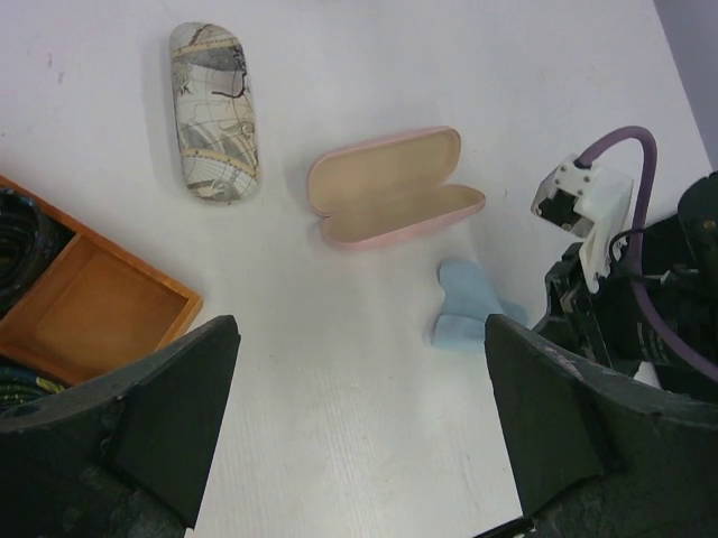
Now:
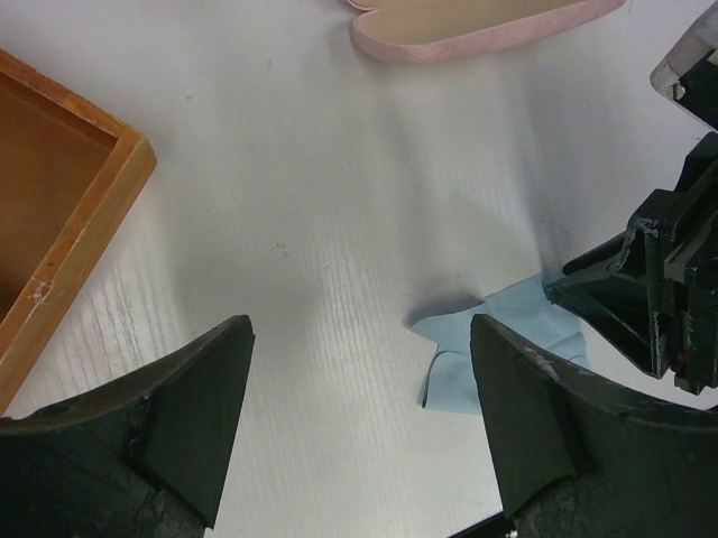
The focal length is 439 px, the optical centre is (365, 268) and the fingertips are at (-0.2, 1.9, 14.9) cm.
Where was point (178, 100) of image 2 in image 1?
[218, 271]
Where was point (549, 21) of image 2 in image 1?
[436, 223]
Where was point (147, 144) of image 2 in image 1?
[202, 299]
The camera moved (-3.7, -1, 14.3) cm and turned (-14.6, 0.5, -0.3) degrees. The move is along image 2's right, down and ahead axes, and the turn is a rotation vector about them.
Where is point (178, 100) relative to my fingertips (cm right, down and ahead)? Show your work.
In image 1: (218, 271)
Lens distortion: small
Without the rotation = (218, 271) rotated by (14.6, -0.5, 0.3) degrees = (209, 156)
Disparity in y = 156 - 100 = 56 px
Pixels from centre = 156 - 268 = -112 px
Depth = (focal length × move down - pixels from centre × move ahead) / disparity = (439 × (-1) - (-112) × 14.3) / 56 = (-439 - (-1601.6)) / 56 = 1162.6 / 56 = 20.8 cm
Right of the camera = (x - centre x) × depth / focal length = (178 - 365) × 20.8 / 439 = -8.9 cm
Down from the camera = (y - centre y) × depth / focal length = (100 - 268) × 20.8 / 439 = -8.0 cm
Offset = (right, down, depth) - fingertips = (-8.9, -8.0, 20.8) - (-0.2, 1.9, 14.9) = (-8.7, -9.9, 5.9) cm
Would the fingertips close on that exact spot? no
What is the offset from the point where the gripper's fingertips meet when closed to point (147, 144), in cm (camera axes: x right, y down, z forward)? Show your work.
In image 1: (202, 299)
Lens distortion: small
Without the rotation = (202, 299) rotated by (14.6, -0.5, 0.3) degrees = (195, 185)
Disparity in x = 195 - 147 = 48 px
Pixels from centre = 195 - 365 = -170 px
Depth = (focal length × move right - pixels from centre × move ahead) / disparity = (439 × (-3.7) - (-170) × 14.3) / 48 = (-1624.3 - (-2431)) / 48 = 806.7 / 48 = 16.8 cm
Right of the camera = (x - centre x) × depth / focal length = (147 - 365) × 16.8 / 439 = -8.3 cm
Down from the camera = (y - centre y) × depth / focal length = (144 - 268) × 16.8 / 439 = -4.7 cm
Offset = (right, down, depth) - fingertips = (-8.3, -4.7, 16.8) - (-0.2, 1.9, 14.9) = (-8.1, -6.6, 1.9) cm
Would the fingertips close on that exact spot? no
